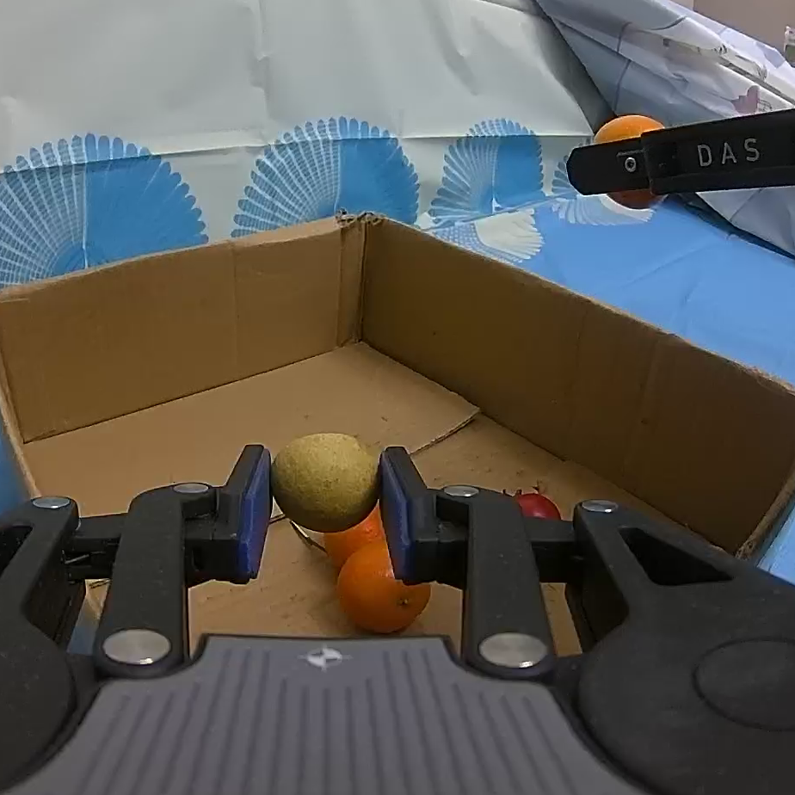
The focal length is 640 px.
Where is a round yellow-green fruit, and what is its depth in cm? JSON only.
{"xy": [325, 483], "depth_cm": 13.9}
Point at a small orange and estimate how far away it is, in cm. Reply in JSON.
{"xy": [378, 603], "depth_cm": 25.0}
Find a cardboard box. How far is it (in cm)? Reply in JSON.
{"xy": [129, 378], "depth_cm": 40.2}
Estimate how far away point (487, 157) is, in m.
0.909
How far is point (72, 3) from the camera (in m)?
0.540
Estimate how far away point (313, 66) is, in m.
0.717
